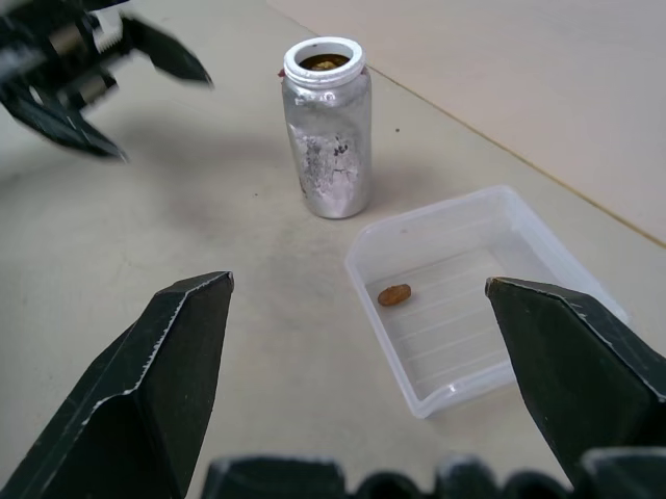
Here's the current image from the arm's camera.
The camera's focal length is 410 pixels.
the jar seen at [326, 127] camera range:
234 mm.
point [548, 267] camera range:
224 mm.
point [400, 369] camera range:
198 mm.
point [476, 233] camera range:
259 mm.
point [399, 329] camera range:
225 mm.
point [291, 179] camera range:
314 mm.
